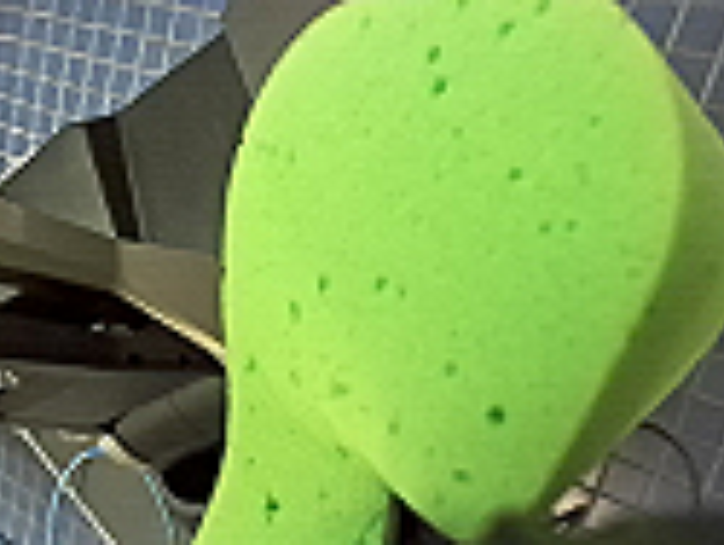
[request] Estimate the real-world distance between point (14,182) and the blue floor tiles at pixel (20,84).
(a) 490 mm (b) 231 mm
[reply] a
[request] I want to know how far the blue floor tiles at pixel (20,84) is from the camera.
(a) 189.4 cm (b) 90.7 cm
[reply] b
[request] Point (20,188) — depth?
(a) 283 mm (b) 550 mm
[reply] b
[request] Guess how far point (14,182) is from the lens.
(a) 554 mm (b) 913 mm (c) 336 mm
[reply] a
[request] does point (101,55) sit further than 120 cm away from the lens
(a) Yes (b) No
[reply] b
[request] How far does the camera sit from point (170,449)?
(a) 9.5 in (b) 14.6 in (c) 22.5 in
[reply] b
